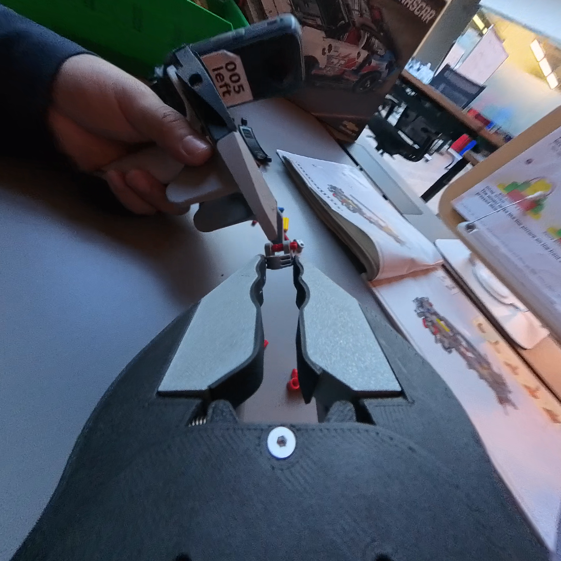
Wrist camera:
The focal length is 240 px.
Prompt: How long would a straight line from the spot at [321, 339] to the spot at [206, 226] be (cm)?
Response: 13.6 centimeters

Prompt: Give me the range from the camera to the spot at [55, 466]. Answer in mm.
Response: 110 millimeters

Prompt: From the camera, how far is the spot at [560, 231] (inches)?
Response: 12.3 inches

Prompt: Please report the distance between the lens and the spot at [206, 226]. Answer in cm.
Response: 17.8 centimeters

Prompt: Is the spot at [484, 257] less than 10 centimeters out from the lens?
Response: no

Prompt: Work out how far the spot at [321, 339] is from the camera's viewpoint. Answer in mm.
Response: 79 millimeters

